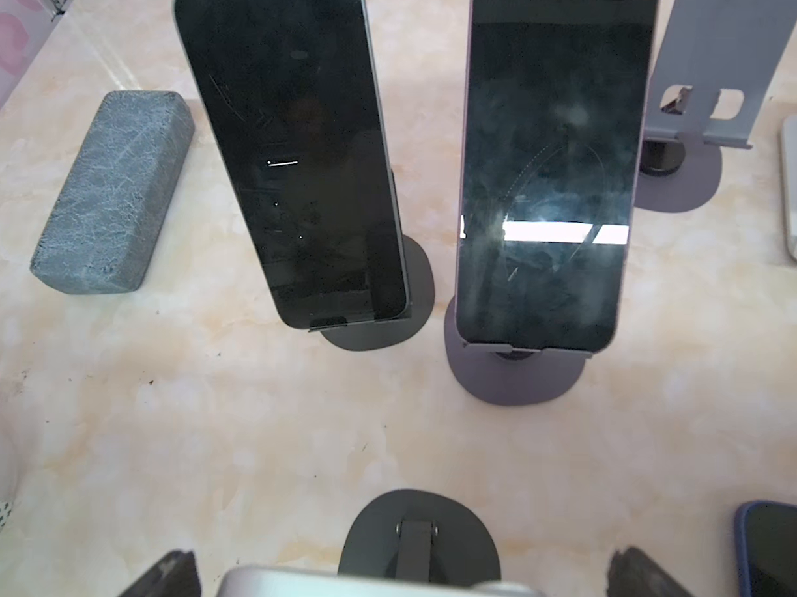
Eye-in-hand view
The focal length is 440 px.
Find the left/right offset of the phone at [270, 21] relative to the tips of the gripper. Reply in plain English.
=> Maybe 1.8 inches left.
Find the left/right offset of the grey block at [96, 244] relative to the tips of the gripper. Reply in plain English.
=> Maybe 8.0 inches left.
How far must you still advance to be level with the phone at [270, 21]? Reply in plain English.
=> The phone at [270, 21] is 5.1 inches ahead.
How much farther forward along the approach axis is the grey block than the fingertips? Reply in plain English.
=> 9.1 inches in the pointing direction.
